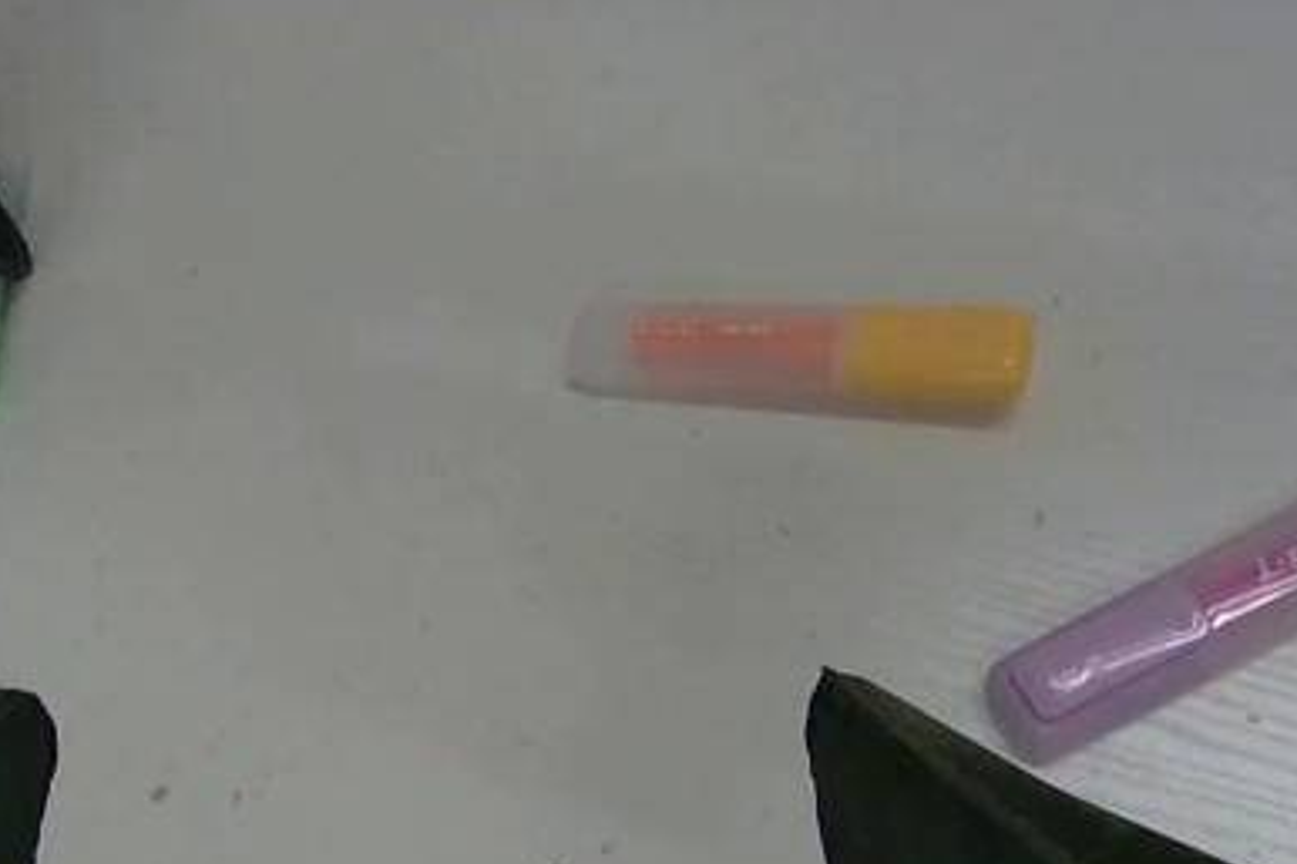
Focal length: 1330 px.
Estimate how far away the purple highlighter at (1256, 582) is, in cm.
27.8
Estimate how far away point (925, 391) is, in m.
0.324
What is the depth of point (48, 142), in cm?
48.8
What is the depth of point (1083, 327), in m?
0.328
